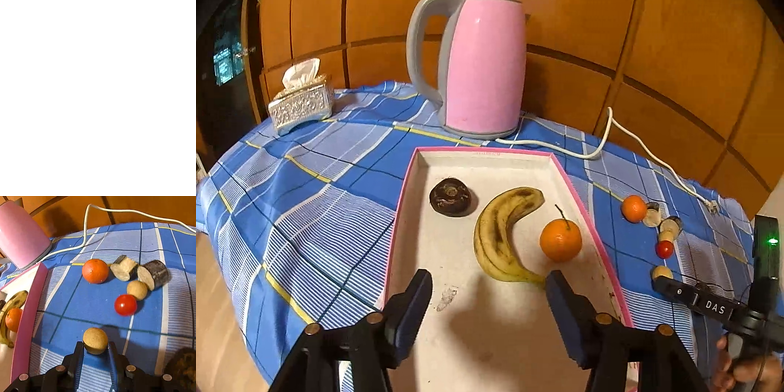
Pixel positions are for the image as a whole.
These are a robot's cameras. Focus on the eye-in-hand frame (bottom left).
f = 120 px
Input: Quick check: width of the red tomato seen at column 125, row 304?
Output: 1.0 inches
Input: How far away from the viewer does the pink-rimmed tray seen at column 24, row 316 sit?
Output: 6.1 inches
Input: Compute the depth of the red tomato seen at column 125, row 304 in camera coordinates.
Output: 5.0 inches
